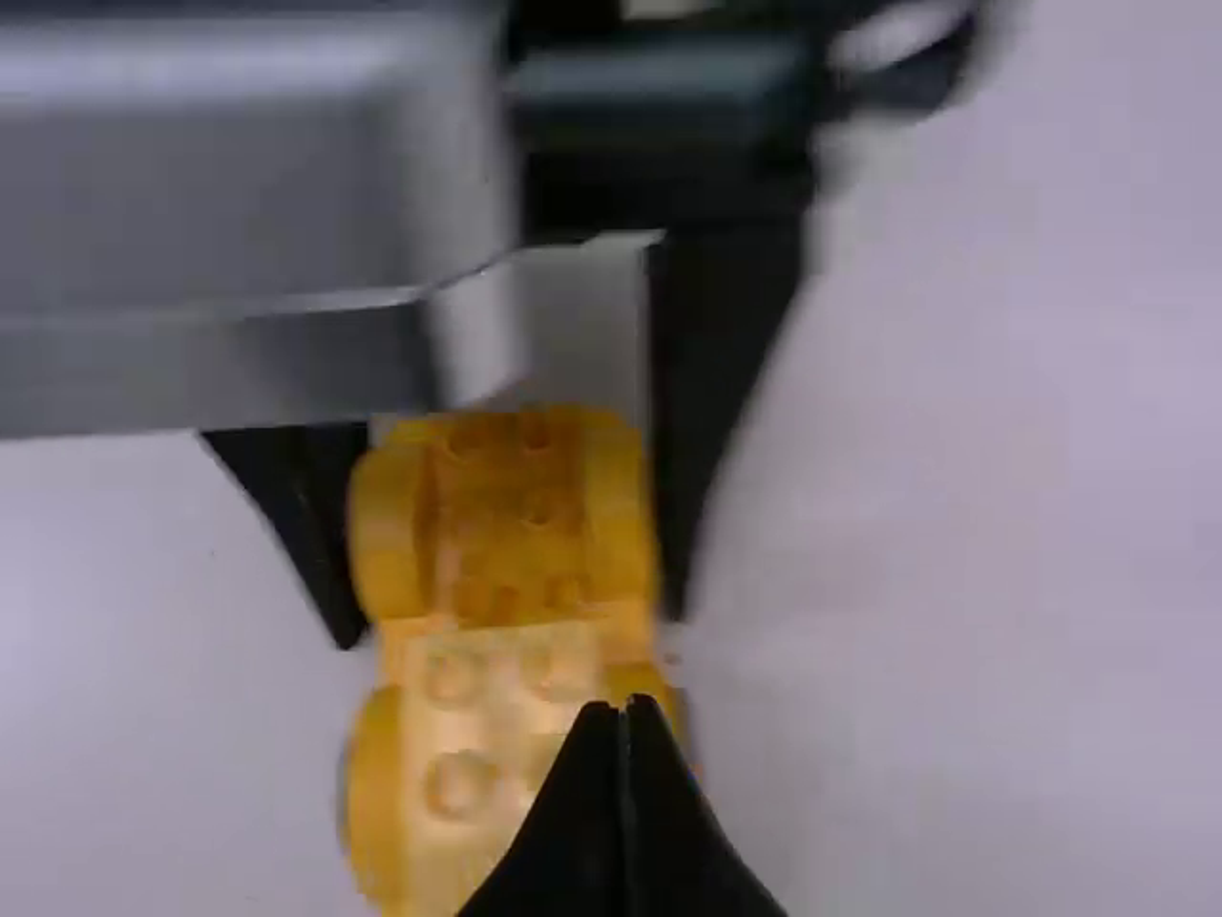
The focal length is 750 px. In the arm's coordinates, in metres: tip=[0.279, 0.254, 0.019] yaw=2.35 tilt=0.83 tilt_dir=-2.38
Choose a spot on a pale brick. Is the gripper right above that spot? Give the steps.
Pale brick: at (468, 767)
Spot straight below the gripper: (618, 741)
Gap right in the picture ≈ -0.025 m
Gap up in the picture ≈ -0.002 m
Picture right, in the arm's axes = (cos(yaw), sin(yaw)) = (cos(2.35), sin(2.35)) = (-0.703, 0.711)
Picture up, in the arm's axes = (-sin(yaw), cos(yaw)) = (-0.711, -0.703)
Move = gap right × picture right + gap up × picture up = -0.025 × (-0.703, 0.711) + (-0.002) × (-0.711, -0.703) = (0.019, -0.016) m
Target = tip + move = (0.279, 0.254) + (0.019, -0.016) = (0.298, 0.238) m
Distance to move = √(0.019² + (-0.016)²) = 0.025 m
Lined up (within 0.02 m)? 0.025 ≥ 0.02, so no
